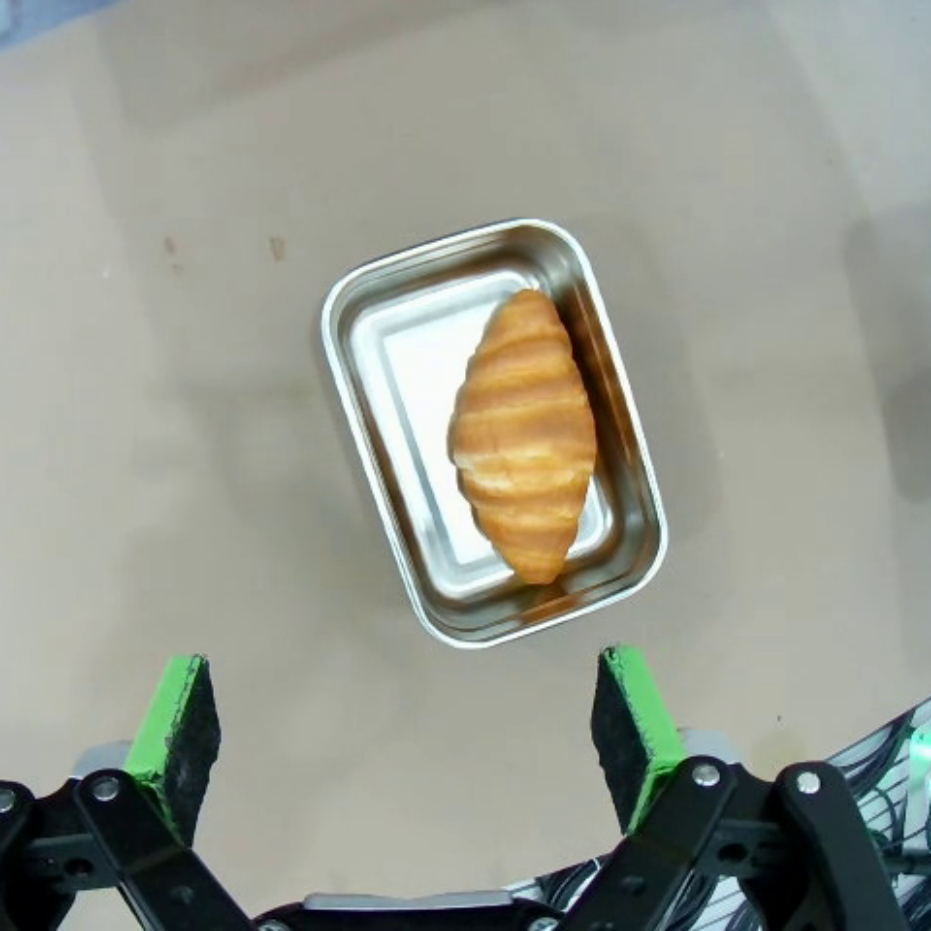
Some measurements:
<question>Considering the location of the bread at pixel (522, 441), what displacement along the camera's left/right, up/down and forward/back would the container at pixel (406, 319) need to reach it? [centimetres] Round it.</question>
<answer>5 cm to the right, 6 cm down, 3 cm back</answer>
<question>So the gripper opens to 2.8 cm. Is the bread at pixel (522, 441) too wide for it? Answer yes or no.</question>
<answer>Yes</answer>
